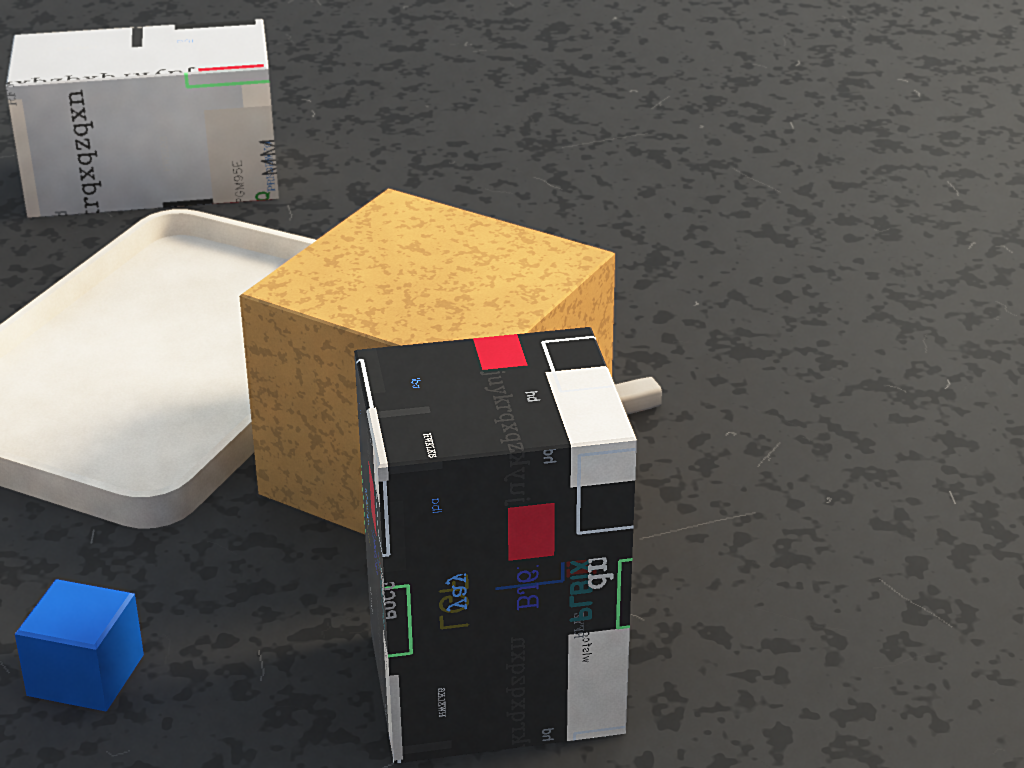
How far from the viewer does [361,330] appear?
67.3 centimetres

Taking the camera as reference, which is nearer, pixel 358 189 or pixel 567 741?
pixel 567 741

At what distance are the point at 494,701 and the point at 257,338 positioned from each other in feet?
0.56

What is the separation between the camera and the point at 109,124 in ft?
3.00

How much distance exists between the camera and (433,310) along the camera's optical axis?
26.92 inches

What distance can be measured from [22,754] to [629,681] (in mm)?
203

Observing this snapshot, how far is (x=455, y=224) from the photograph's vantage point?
73.7 cm

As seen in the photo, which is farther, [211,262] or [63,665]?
[211,262]

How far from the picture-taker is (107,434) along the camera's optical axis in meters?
0.77

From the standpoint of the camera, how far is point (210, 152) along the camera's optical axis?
0.93 m

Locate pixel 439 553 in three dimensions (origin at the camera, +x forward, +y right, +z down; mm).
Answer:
(577, -22, 51)

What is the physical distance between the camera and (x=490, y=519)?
22.59 inches

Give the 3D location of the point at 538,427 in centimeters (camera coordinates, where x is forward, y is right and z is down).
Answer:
(57.2, 0.8, 1.3)

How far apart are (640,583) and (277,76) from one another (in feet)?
1.58

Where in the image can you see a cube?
(80,645)

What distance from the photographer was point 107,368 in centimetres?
81.5

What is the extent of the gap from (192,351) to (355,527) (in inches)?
5.78

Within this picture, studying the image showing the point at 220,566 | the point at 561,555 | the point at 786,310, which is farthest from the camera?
the point at 786,310
